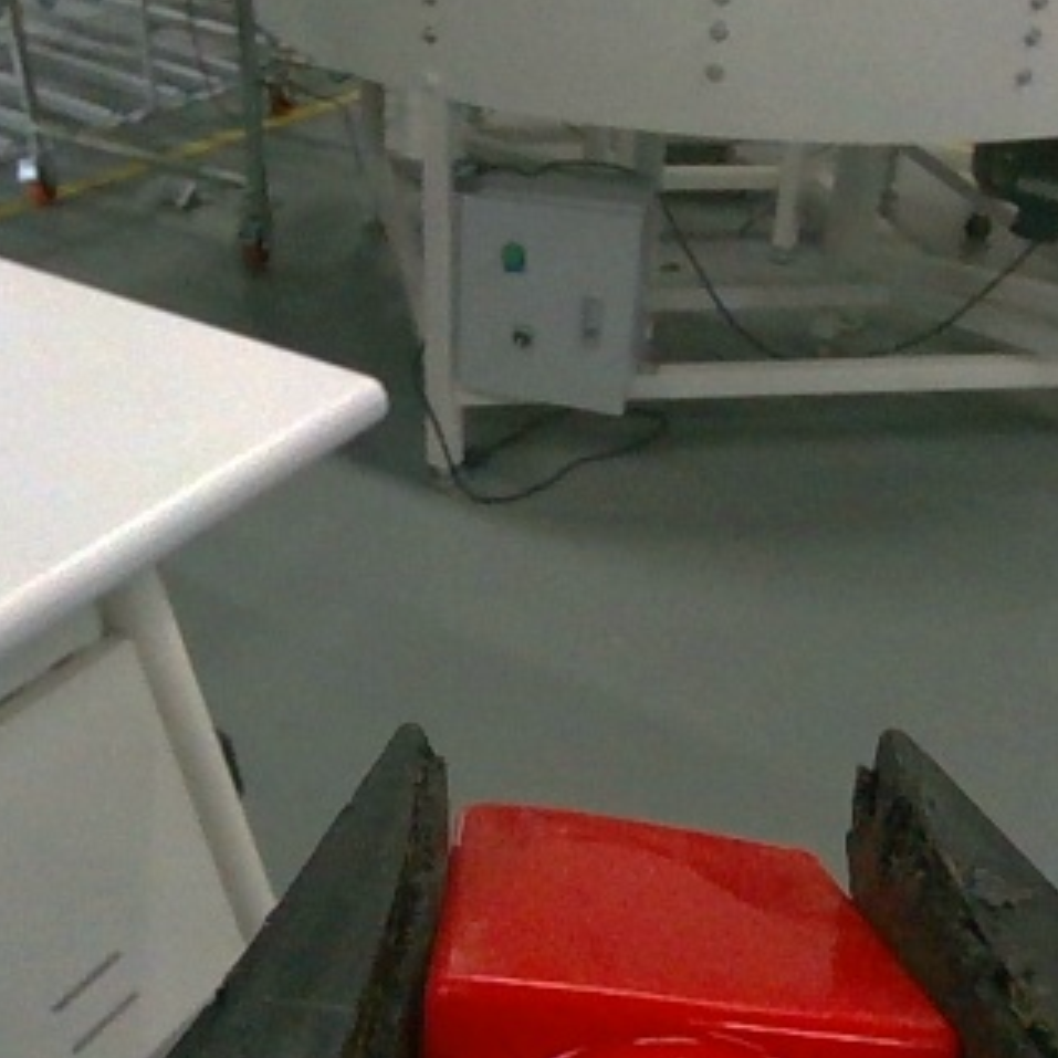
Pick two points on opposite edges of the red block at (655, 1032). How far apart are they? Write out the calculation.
Physical size ≈ 3.1 cm
Endpoints: (427, 1020), (957, 1048)
Size in the image = √((957 − 427)² + (1048 − 1020)²) = 531 px
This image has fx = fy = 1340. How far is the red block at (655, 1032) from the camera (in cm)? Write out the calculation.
Distance from the camera = focal length × physical size / size in the image = 1340 × 3.1 / 531 = 7.8 cm
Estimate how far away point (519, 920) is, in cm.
8.2
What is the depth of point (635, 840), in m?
0.095
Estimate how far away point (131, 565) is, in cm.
59.8
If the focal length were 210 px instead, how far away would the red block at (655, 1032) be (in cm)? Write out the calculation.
Distance from the camera = focal length × physical size / size in the image = 210 × 3.1 / 531 = 1.2 cm
